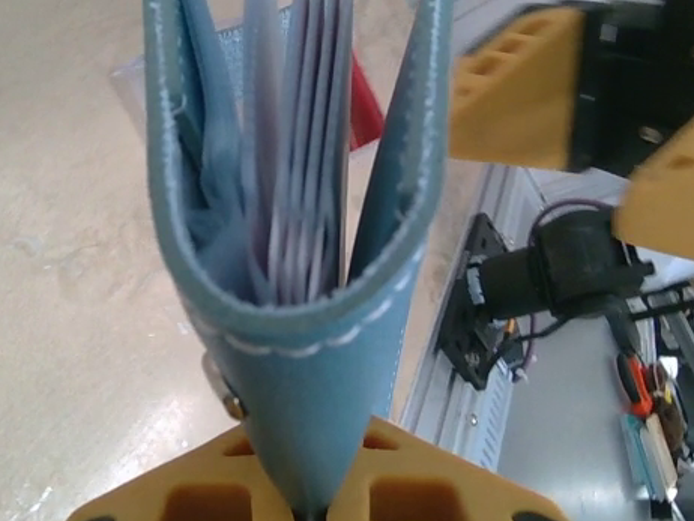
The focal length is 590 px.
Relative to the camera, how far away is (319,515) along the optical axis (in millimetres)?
71

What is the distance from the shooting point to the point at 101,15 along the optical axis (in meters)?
0.314

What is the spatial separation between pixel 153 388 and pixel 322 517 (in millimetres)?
231

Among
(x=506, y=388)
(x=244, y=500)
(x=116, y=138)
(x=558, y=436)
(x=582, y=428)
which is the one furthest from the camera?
(x=582, y=428)

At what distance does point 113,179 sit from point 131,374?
0.327 ft

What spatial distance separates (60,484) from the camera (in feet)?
0.772

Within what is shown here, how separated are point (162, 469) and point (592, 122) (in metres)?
0.203

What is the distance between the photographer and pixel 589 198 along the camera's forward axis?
2.730ft

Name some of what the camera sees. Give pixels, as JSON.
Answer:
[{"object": "card holder", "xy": [280, 310]}]

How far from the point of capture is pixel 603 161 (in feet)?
0.750

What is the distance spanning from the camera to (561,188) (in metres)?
0.835

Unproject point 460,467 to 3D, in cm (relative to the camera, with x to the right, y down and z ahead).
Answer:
(1.4, 2.6, 7.6)

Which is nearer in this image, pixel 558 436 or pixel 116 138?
pixel 116 138

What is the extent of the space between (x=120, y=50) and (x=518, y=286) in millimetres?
383

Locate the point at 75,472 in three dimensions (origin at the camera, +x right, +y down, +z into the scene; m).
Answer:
(-0.114, 0.089, 0.242)

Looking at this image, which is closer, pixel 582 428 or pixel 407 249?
pixel 407 249

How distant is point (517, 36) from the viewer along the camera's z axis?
0.199 meters

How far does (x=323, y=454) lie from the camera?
0.065 m
